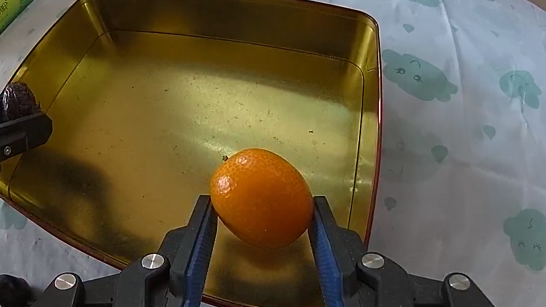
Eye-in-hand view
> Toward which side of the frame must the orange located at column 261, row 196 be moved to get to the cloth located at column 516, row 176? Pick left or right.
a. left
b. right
b
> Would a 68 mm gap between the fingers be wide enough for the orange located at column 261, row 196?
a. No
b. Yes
b
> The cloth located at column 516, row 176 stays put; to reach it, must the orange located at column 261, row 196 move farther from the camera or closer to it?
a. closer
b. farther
b
